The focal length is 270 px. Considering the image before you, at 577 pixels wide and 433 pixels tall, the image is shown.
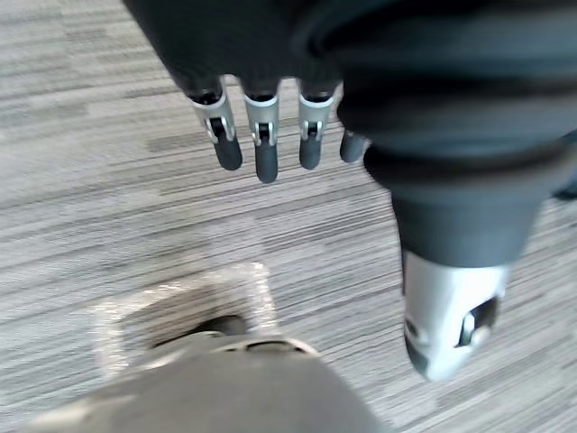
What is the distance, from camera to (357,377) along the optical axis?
1.941 ft

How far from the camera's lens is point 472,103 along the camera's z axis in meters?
0.043

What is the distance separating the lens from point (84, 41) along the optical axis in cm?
55.4

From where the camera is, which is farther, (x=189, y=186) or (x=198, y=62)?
(x=189, y=186)

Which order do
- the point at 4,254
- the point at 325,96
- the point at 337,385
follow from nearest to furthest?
the point at 325,96 → the point at 337,385 → the point at 4,254

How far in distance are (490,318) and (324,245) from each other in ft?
1.800

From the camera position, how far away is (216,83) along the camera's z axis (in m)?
0.090

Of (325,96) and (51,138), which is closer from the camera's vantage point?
(325,96)

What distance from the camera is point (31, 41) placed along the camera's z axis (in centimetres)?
53.0

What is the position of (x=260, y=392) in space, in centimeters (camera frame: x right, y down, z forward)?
(-2.1, 9.9, 16.0)

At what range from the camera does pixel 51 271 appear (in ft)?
1.616

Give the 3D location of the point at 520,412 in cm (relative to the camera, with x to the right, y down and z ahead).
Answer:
(57.8, 48.3, 68.9)

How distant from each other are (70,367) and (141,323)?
0.442 ft

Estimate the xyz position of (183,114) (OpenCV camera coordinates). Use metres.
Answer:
(-0.240, -0.236, 0.581)

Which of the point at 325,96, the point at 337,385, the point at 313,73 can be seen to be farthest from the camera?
the point at 337,385

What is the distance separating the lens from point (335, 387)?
180 mm

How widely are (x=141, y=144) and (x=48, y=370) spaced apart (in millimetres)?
445

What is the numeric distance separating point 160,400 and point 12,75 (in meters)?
0.709

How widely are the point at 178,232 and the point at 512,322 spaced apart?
2.812ft

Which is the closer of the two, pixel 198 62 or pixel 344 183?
pixel 198 62

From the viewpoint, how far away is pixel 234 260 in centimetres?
56.6

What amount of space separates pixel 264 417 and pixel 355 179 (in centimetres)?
58.1

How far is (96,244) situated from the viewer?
51.4cm
